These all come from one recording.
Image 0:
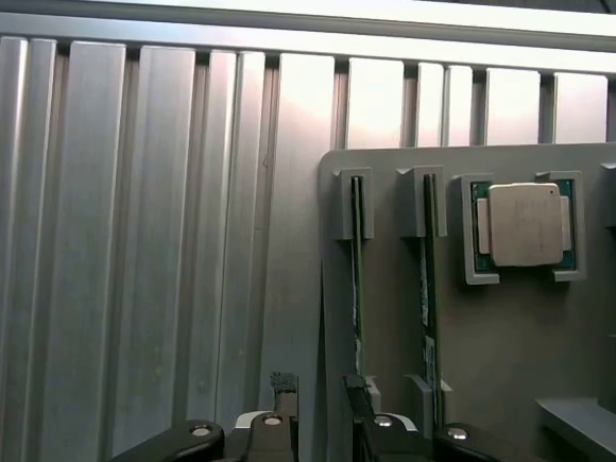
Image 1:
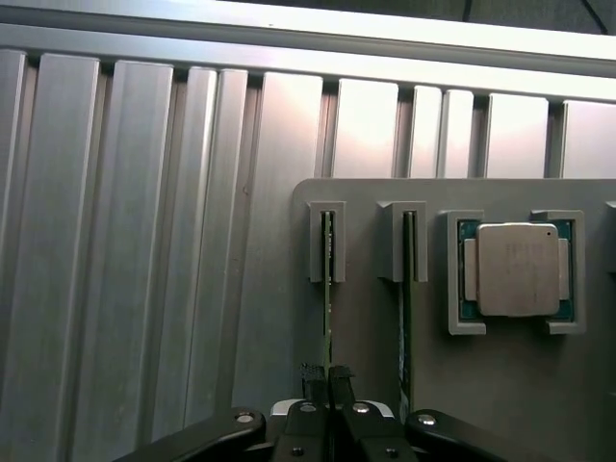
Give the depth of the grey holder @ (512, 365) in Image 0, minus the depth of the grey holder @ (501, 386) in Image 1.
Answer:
1.6 inches
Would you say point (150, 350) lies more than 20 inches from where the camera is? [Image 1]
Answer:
No
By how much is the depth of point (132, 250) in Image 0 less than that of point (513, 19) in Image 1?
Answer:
35.6 inches
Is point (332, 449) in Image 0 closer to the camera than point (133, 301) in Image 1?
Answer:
No
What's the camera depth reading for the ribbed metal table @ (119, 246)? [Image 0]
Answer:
8.9 inches
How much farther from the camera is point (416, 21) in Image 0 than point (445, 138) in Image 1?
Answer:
1.6 inches
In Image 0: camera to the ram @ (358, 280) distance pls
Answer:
8.0 inches
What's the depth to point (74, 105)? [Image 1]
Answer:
7.8 inches
